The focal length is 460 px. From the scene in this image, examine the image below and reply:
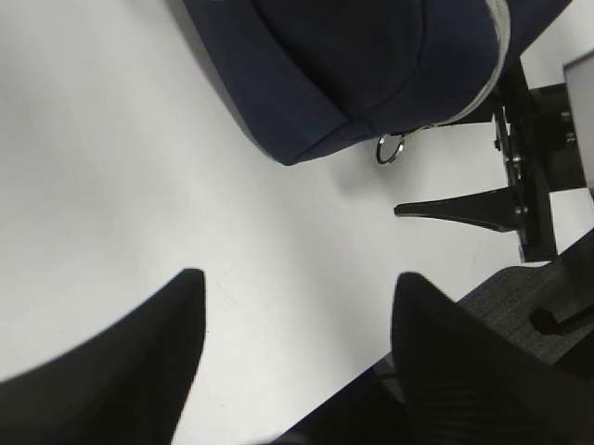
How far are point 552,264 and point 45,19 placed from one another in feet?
4.191

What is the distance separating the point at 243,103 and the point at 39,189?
137 millimetres

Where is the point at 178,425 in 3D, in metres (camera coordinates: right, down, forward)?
(-0.079, 0.145, 0.306)

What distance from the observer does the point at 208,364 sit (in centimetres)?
31.3

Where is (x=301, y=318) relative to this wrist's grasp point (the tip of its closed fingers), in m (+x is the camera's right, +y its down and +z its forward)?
(0.000, 0.047, 0.215)

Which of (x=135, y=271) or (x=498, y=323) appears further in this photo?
(x=498, y=323)

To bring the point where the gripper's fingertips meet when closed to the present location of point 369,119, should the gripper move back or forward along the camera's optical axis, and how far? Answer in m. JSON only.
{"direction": "forward", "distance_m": 0.114}

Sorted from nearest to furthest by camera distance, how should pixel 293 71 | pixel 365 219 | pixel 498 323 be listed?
pixel 293 71 → pixel 365 219 → pixel 498 323

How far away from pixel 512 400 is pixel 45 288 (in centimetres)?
28.7

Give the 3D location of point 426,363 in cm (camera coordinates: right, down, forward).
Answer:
(2.8, 3.4, 10.0)

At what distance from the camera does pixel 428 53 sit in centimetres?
18.5

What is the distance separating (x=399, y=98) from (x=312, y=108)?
0.184 ft

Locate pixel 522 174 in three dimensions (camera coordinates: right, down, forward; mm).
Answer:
(125, -18, 255)

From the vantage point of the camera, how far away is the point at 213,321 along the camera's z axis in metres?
0.315

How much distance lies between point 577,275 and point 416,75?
1.284m

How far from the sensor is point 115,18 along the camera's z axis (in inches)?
11.91

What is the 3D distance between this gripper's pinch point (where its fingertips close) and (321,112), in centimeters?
15.5

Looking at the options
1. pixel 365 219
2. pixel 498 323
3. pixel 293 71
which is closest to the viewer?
pixel 293 71

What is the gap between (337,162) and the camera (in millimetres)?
349

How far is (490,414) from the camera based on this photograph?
69 millimetres

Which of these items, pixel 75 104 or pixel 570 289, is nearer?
pixel 75 104

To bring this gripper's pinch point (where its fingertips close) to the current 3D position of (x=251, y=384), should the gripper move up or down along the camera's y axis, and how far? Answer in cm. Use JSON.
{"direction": "down", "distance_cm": 8.9}

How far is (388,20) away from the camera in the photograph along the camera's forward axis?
18.3cm

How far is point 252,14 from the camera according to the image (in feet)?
0.768

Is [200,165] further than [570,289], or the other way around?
[570,289]

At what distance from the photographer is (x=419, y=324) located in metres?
0.104

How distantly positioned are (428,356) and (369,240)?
258 mm
